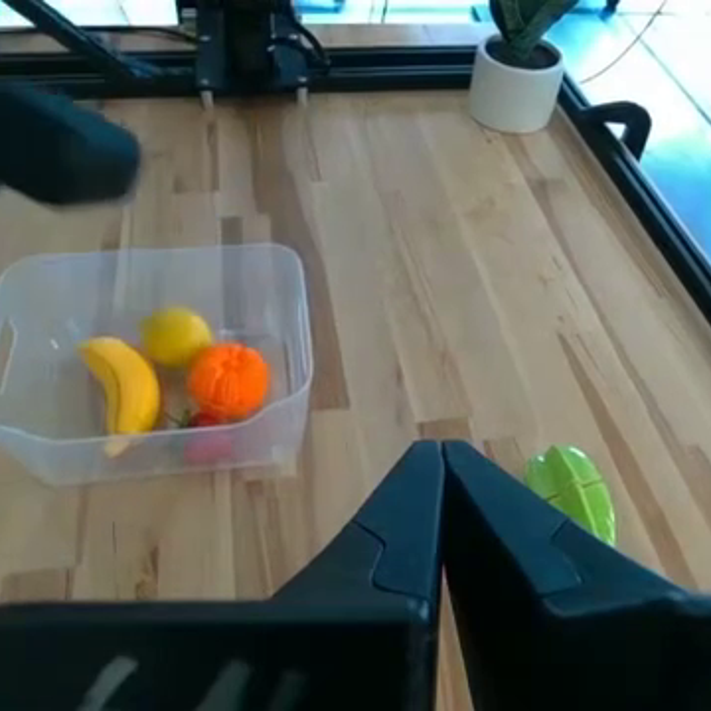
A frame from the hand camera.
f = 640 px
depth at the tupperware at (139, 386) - 42 cm.
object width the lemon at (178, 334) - 5 cm.
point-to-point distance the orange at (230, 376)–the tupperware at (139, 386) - 6 cm.
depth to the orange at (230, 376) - 43 cm.
